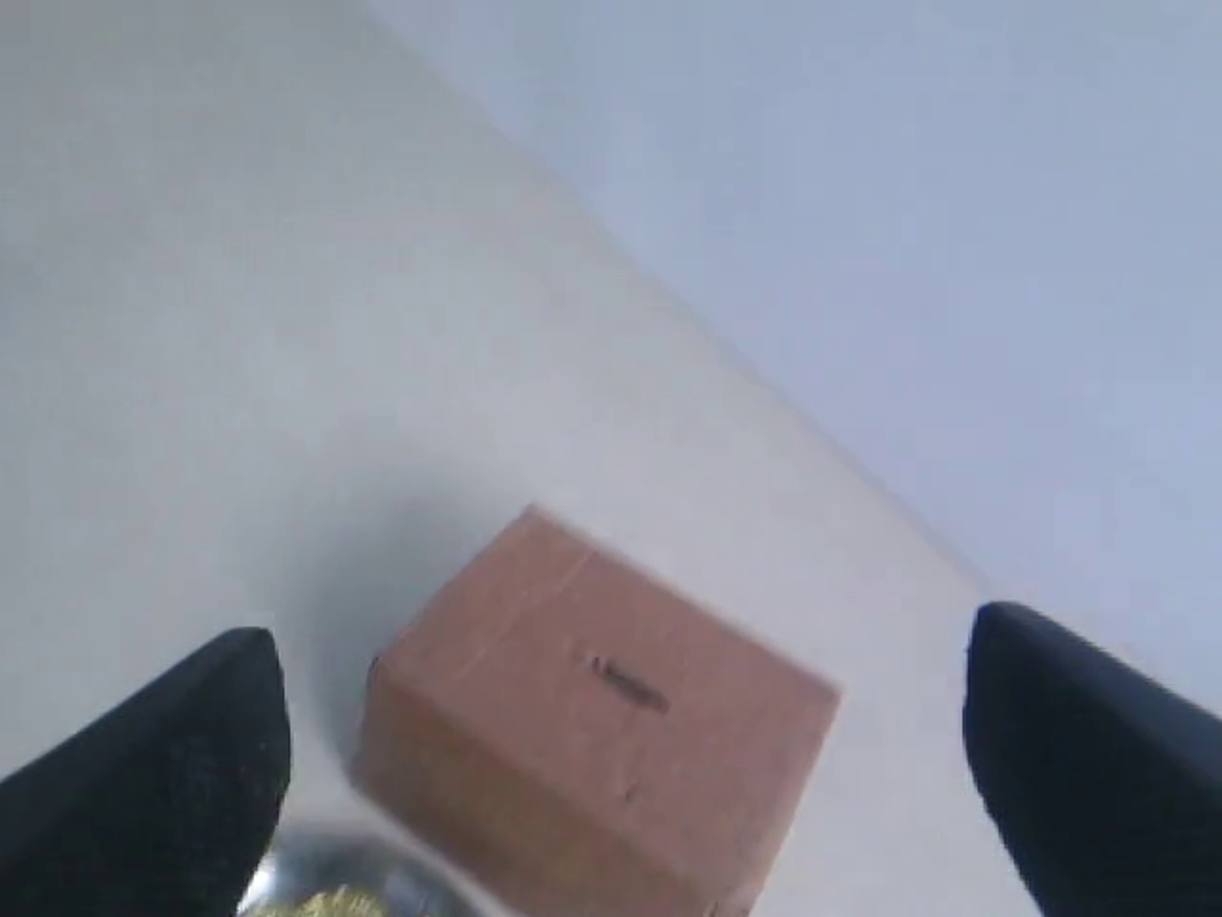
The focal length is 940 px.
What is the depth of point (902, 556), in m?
0.730
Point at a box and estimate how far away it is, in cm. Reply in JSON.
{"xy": [573, 767], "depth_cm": 42.0}
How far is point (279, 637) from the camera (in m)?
0.559
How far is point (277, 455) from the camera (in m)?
0.669
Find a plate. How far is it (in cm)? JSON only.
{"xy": [316, 872], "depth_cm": 46.0}
